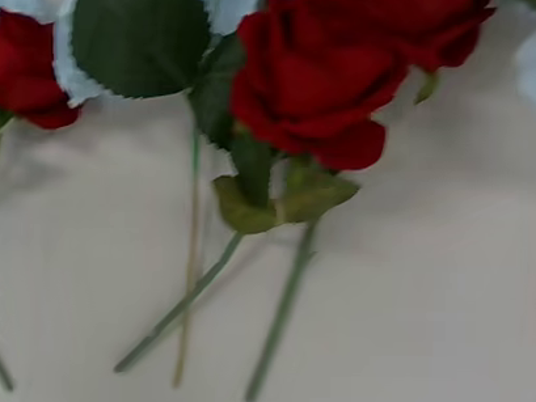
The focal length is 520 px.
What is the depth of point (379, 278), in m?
0.315
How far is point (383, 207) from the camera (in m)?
0.314
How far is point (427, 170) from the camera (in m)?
0.304
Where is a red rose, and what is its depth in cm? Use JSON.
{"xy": [13, 64], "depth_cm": 34.2}
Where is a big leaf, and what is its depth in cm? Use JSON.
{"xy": [134, 17], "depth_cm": 29.2}
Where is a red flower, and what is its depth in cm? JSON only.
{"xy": [313, 72], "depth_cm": 25.7}
